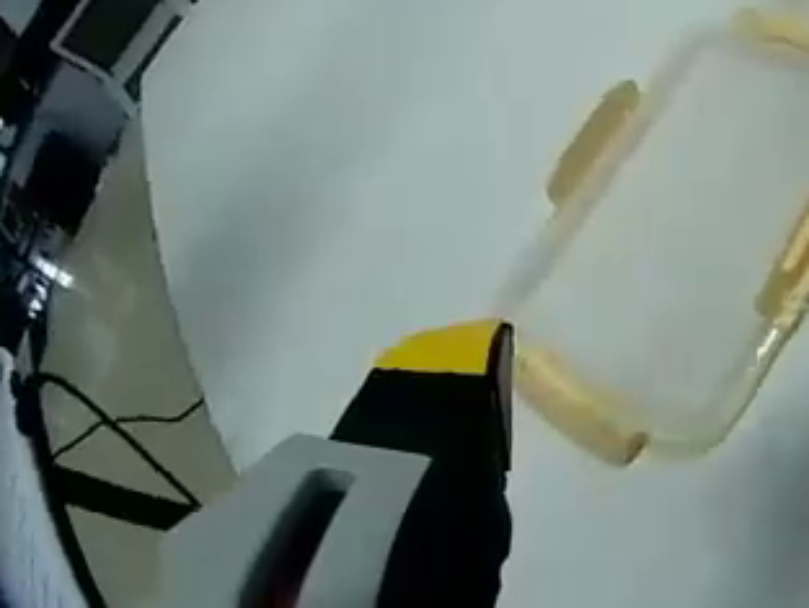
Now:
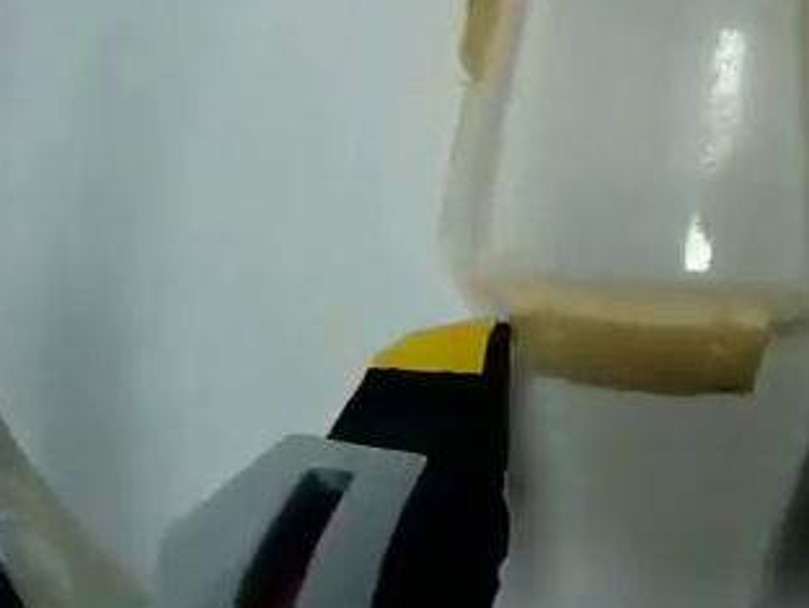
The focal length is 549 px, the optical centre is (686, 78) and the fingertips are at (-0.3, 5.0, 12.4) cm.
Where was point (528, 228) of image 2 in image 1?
[557, 312]
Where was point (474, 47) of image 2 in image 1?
[560, 188]
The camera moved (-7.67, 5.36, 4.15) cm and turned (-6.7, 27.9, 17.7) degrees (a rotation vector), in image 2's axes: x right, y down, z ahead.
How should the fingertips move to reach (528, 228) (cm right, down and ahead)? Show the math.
Match in image 1: (557, 312)
Lens distortion: noticeable, but triangulation still works here
Corrected for the turn = (557, 312) rotated by (6.7, -27.9, -17.7) degrees = (324, 362)
Parallax in x = 324 - 528 = -204 px
Pixels from centre = 324 - 686 = -362 px
Depth = (focal length × move right - pixels from centre × move ahead) / parallax = (549 × (-7.67) - (-362) × 4.15) / (-204) = (-4210.83 - (-1502.3)) / (-204) = -2708.53 / (-204) = 13.3 cm
Right of the camera ≈ -4.0 cm
Down from the camera ≈ 3.9 cm
Offset = (right, down, depth) - fingertips = (-4.0, 3.9, 13.3) - (-0.3, 5.0, 12.4) = (-3.7, -1.1, 0.9) cm
Between the fingers? maybe
